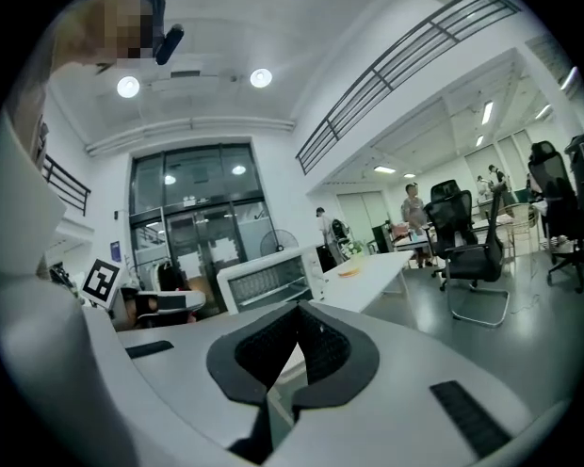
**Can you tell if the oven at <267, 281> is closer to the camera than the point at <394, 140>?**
yes

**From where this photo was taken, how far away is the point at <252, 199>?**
362 cm

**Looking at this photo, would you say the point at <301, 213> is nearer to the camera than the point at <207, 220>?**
no

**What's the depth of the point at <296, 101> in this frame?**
317 cm

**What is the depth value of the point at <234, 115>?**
310 cm

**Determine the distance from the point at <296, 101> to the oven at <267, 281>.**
469 cm

